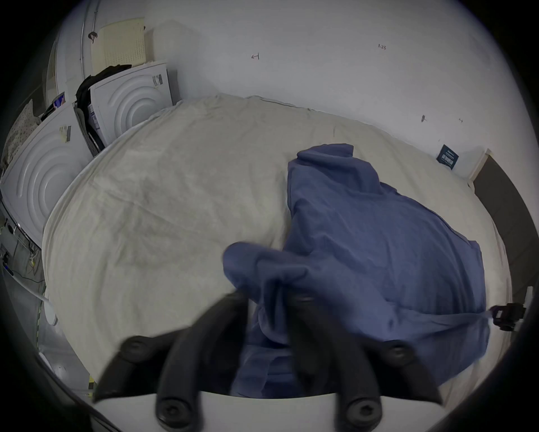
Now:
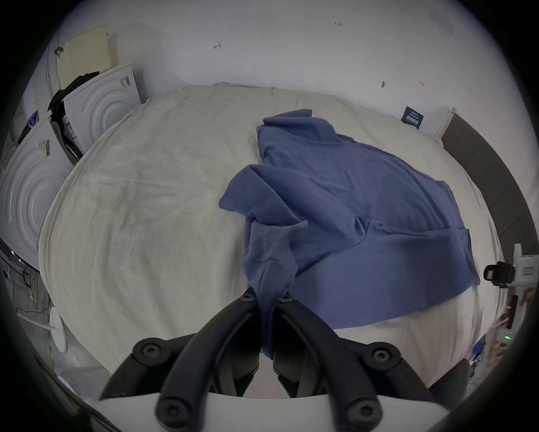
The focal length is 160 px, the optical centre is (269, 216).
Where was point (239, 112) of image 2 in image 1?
[270, 136]
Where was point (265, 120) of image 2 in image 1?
[300, 154]
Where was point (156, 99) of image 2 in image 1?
[186, 103]
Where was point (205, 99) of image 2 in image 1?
[235, 114]
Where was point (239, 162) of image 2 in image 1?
[261, 210]
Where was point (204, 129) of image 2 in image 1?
[227, 152]
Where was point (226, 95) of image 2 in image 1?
[259, 111]
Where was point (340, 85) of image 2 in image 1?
[380, 114]
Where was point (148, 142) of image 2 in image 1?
[163, 156]
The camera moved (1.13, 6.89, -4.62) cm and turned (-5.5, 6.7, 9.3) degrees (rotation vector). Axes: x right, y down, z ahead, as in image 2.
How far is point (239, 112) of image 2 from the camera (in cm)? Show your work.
Match in image 1: (270, 136)
Lens distortion: too large to triangulate
Depth ≈ 39.4 cm
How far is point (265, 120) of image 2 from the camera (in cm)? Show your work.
Match in image 1: (300, 154)
Lens distortion: too large to triangulate
Depth ≈ 31.3 cm
